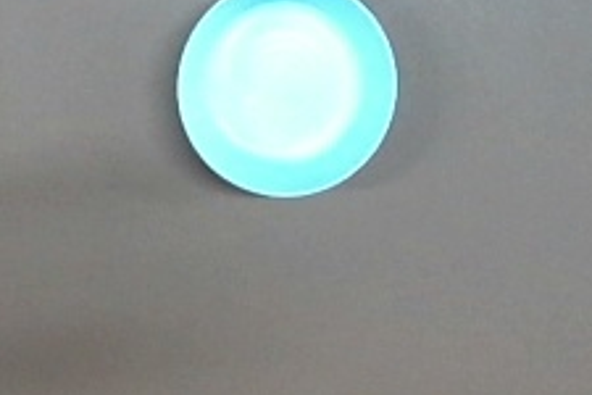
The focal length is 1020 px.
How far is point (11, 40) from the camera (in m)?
0.594
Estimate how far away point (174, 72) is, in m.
0.597
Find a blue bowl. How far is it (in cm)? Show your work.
Pixel: (285, 72)
Edge pixels: (177, 86), (395, 86)
Apparent size = 395 - 177 = 218 px
Real size ~ 12.3 cm
Depth = focal length * real size / apparent size = 1020 * 12.3 / 218 = 57.6 cm
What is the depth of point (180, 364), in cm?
63.6
